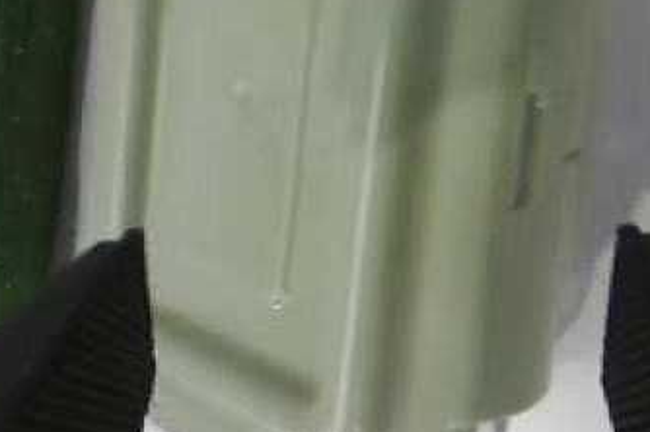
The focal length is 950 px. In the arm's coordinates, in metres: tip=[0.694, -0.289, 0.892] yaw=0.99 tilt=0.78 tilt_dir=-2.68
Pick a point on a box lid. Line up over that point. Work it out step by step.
Box lid: at (341, 74)
Spot straight below the gripper: (498, 255)
Gap right in the image ≈ -0.025 m
Gap up in the image ≈ 0.028 m
Image right, in the arm's axes = (cos(yaw), sin(yaw)) = (cos(0.99), sin(0.99)) = (0.549, 0.836)
Image up, in the arm's axes = (-sin(yaw), cos(yaw)) = (-0.836, 0.549)
Move = gap right × image right + gap up × image up = -0.025 × (0.549, 0.836) + 0.028 × (-0.836, 0.549) = (-0.037, -0.006) m
New position = tip + move = (0.694, -0.289) + (-0.037, -0.006) = (0.657, -0.295) m
Distance to move = √((-0.037)² + (-0.006)²) = 0.037 m
Lined up already (within 0.02 m)? 0.037 ≥ 0.02, so no
